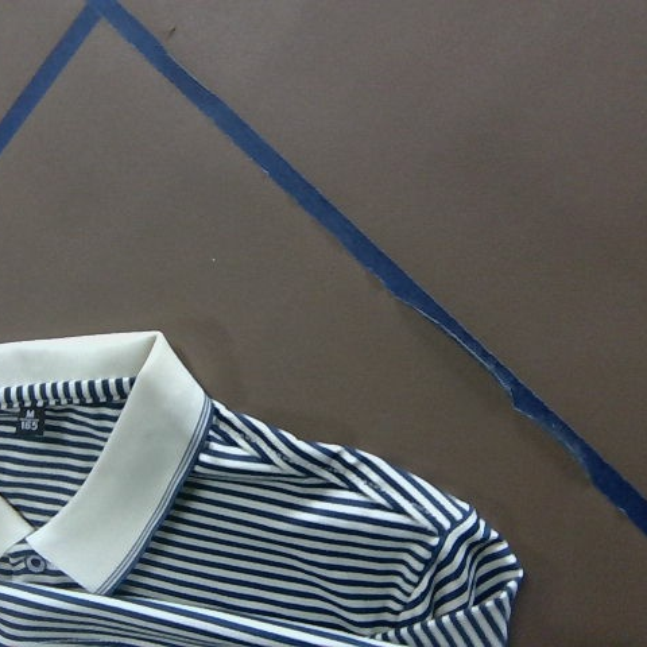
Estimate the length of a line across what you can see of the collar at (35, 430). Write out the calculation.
Physical span ~ 9.8 cm
Edge pixels: (27, 341), (47, 559)
Apparent span = sqrt((47 - 27)**2 + (559 - 341)**2) = 219 px
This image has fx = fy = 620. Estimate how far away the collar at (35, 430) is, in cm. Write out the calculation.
Depth = focal length * physical span / apparent span = 620 * 9.8 / 219 = 27.7 cm
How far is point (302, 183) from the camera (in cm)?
27.0
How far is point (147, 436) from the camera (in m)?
0.267
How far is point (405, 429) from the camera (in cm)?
26.5
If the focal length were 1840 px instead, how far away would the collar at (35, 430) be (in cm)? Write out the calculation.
Depth = focal length * physical span / apparent span = 1840 * 9.8 / 219 = 82.3 cm
